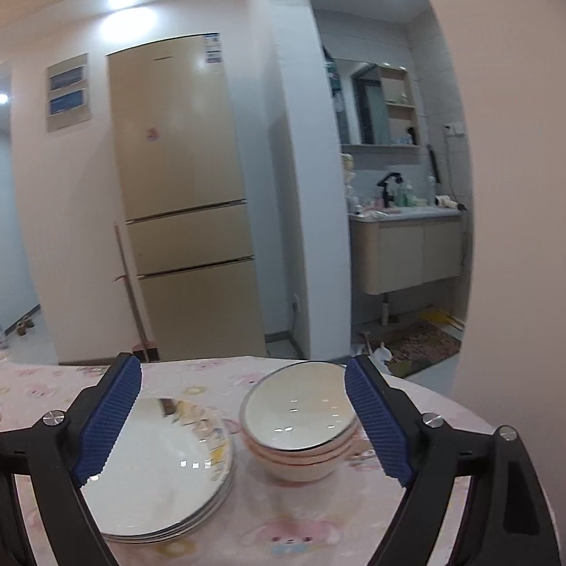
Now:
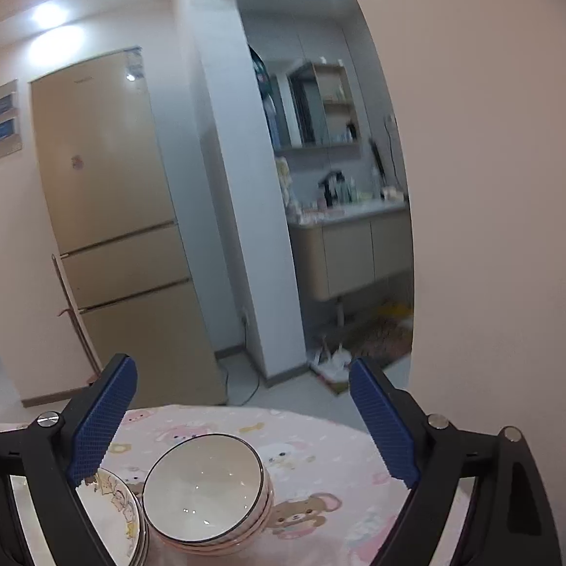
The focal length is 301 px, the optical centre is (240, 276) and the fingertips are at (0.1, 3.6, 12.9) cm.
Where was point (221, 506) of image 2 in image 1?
[313, 428]
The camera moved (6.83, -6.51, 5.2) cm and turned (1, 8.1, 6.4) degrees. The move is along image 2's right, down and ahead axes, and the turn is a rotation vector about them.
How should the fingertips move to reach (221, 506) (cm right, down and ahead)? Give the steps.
Same point in image 1: (313, 428)
Lens distortion: too large to triangulate
Estimated depth ≈ 21.5 cm
Right of the camera ≈ -1.7 cm
Down from the camera ≈ 21.0 cm
Offset = (right, down, depth) − fingertips = (-1.7, 21.0, 21.5) − (0.1, 3.6, 12.9) = (-1.8, 17.4, 8.6) cm
Between the fingers? no
